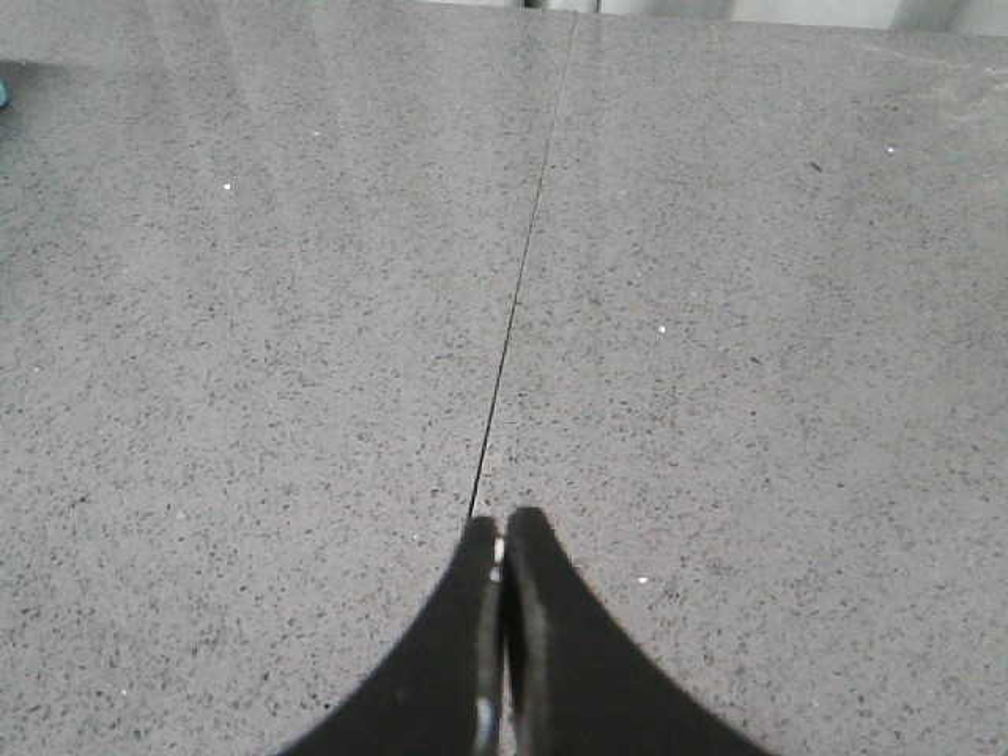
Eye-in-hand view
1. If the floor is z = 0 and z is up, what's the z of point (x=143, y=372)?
Its height is 0.0 inches.
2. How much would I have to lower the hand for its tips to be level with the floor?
The tips are 7.1 inches up.
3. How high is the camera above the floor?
The camera is at 11.4 inches.
